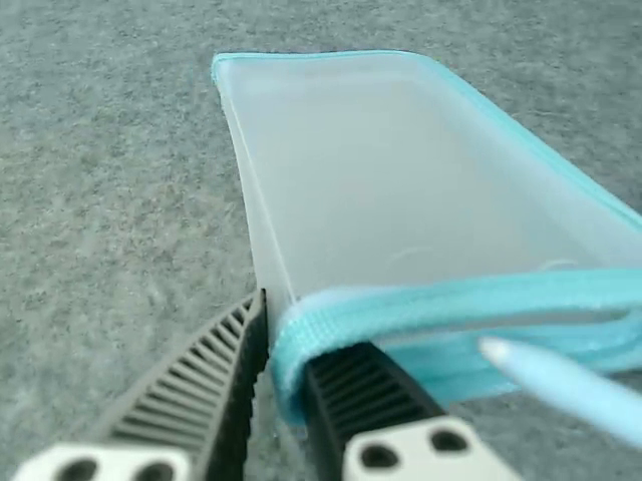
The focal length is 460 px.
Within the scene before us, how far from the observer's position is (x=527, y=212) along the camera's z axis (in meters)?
0.183

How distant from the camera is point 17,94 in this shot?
0.223 m

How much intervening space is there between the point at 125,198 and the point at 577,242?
18.3 centimetres

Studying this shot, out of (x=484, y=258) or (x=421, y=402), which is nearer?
(x=421, y=402)

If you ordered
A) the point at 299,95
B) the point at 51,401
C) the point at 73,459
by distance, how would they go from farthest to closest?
the point at 299,95 > the point at 51,401 > the point at 73,459

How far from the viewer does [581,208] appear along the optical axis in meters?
0.185

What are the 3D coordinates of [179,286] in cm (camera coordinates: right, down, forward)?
(-5.1, 1.8, 17.5)

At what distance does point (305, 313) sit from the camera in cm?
10.6

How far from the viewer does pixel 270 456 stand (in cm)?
14.6

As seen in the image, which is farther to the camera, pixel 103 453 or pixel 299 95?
pixel 299 95

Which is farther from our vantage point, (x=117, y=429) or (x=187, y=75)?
(x=187, y=75)

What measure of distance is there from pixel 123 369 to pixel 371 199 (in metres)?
0.110

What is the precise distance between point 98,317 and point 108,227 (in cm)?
3.7

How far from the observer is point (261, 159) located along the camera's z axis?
192mm

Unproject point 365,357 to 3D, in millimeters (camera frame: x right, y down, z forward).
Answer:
(11, 25, 98)

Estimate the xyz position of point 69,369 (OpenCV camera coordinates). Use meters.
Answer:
(-0.084, 0.045, 0.159)

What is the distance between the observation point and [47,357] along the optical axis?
160 millimetres

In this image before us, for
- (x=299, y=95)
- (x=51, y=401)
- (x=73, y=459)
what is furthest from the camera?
(x=299, y=95)

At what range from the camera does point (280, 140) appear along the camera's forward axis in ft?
0.655

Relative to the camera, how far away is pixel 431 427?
0.239 ft

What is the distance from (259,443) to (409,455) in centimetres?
9.2

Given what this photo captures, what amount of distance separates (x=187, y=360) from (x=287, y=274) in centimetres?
6.8

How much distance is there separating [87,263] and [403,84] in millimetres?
166
